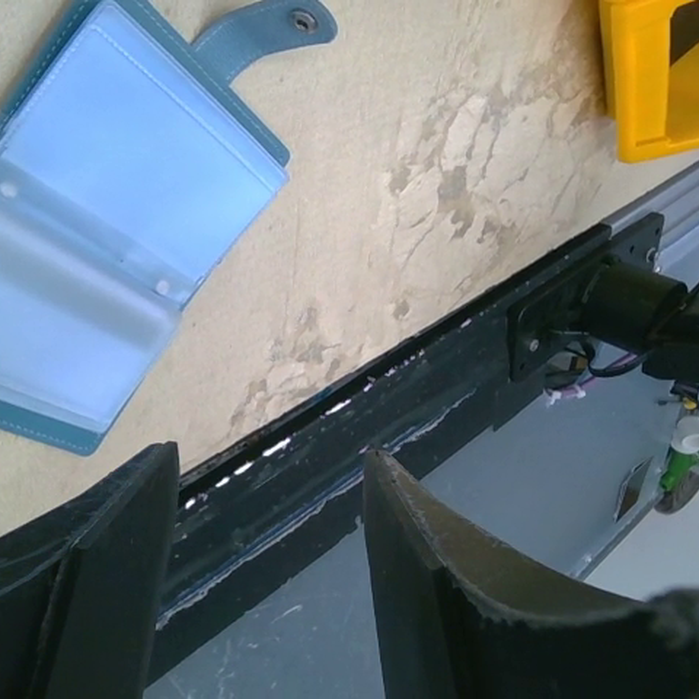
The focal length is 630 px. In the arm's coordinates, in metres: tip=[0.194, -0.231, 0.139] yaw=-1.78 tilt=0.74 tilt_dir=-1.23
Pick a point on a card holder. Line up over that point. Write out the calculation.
Card holder: pixel (109, 188)
Going straight down, the gripper lands at: (78, 298)
Error right in the image ≈ 0.016 m
Error up in the image ≈ 0.039 m
Image right, in the arm's axes = (cos(yaw), sin(yaw)) = (cos(-1.78), sin(-1.78)) = (-0.208, -0.978)
Image up, in the arm's axes = (-sin(yaw), cos(yaw)) = (0.978, -0.208)
Move = error right × image right + error up × image up = 0.016 × (-0.208, -0.978) + 0.039 × (0.978, -0.208) = (0.035, -0.024) m
Target = tip + move = (0.194, -0.231) + (0.035, -0.024) = (0.229, -0.255) m
Distance to move = √(0.035² + (-0.024)²) = 0.042 m
Lined up to begin with (within 0.02 m)? 0.042 ≥ 0.02, so no
